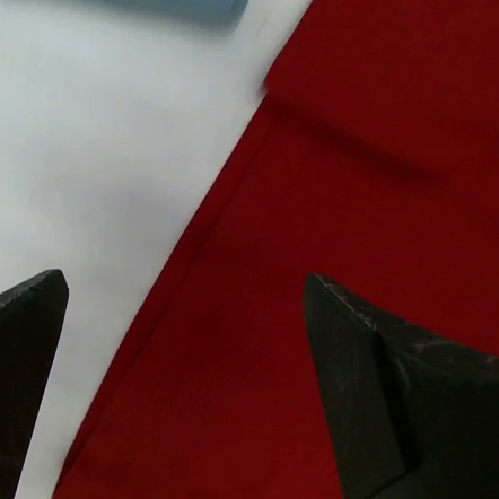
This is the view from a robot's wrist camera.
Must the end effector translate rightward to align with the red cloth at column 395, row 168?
Yep.
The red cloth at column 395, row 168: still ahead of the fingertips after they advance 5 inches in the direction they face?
Nope.
